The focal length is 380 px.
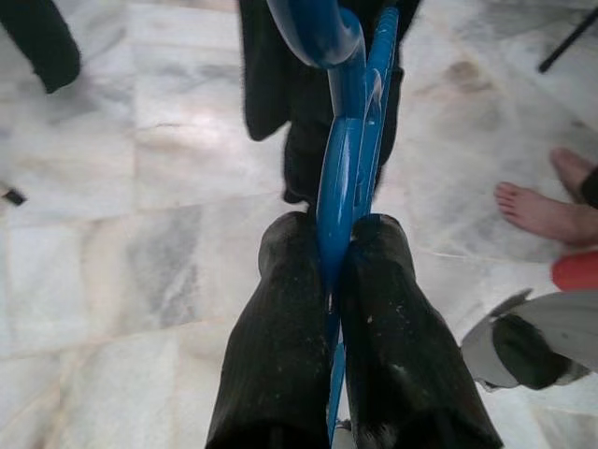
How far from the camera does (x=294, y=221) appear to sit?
8.9cm

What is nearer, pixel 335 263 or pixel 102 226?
pixel 335 263

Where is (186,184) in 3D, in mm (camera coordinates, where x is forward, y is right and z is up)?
(805, -244, 93)

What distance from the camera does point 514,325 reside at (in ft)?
1.211

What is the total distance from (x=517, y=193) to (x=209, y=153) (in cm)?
69.3

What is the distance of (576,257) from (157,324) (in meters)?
0.878

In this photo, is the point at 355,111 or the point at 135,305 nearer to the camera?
the point at 355,111

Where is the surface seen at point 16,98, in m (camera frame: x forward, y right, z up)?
(0.838, -0.638, 0.291)

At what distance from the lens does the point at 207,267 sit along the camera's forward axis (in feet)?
2.522

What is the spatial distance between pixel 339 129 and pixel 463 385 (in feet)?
0.197

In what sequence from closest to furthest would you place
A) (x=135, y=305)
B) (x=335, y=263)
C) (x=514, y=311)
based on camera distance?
(x=335, y=263), (x=514, y=311), (x=135, y=305)

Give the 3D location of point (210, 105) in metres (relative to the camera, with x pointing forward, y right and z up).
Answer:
(0.857, -0.205, 0.280)

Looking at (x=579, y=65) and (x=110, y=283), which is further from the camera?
(x=579, y=65)

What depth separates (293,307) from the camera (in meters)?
0.062

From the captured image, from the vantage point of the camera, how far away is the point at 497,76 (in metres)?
0.929

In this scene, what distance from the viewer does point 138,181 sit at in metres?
0.803

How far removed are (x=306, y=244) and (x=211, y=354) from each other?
0.709 meters

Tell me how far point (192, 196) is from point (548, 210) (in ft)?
2.534

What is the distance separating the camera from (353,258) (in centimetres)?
7.9

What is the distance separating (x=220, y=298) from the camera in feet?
2.502

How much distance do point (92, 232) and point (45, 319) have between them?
0.187m

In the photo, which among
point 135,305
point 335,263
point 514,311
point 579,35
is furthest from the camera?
point 579,35

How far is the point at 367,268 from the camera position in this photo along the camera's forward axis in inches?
2.84
